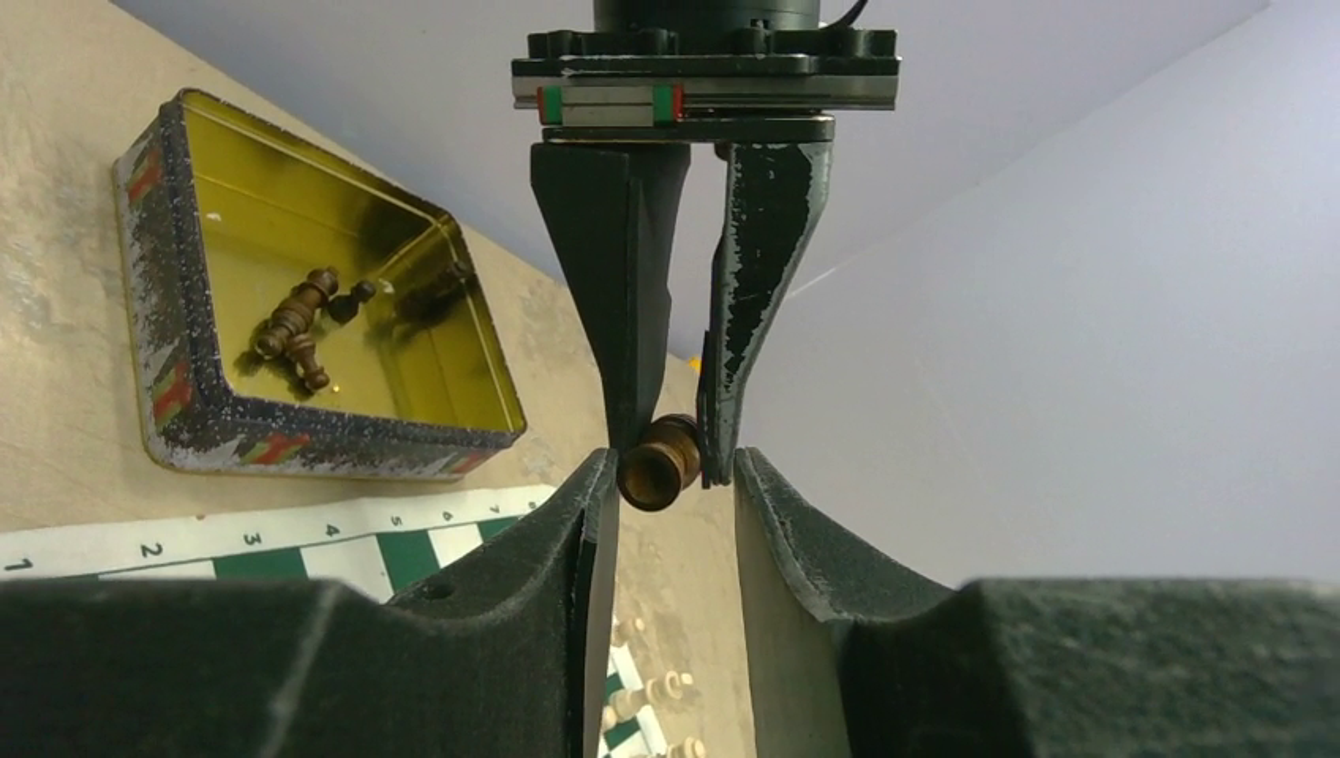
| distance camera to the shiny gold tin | 365 mm |
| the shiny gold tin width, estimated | 182 mm |
